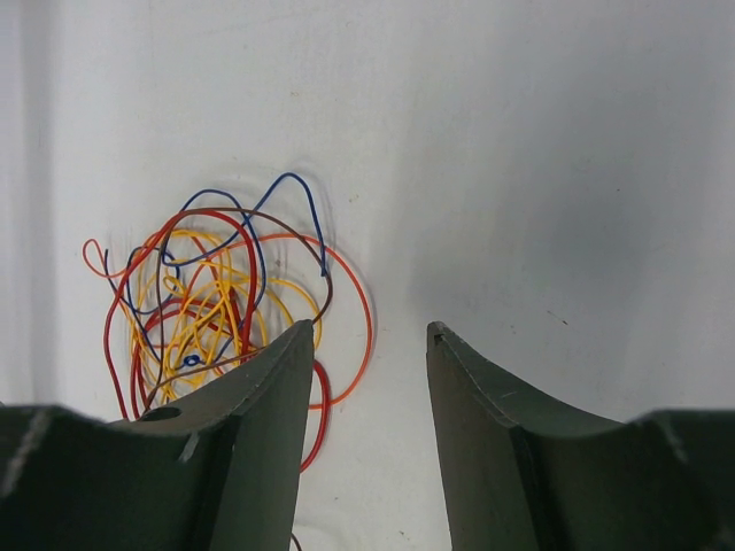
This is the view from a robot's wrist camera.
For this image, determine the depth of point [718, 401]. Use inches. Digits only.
5.3
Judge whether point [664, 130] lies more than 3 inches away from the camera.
Yes
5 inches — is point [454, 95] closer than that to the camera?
No
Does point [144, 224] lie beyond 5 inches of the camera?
Yes
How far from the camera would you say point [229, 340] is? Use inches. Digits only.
9.4
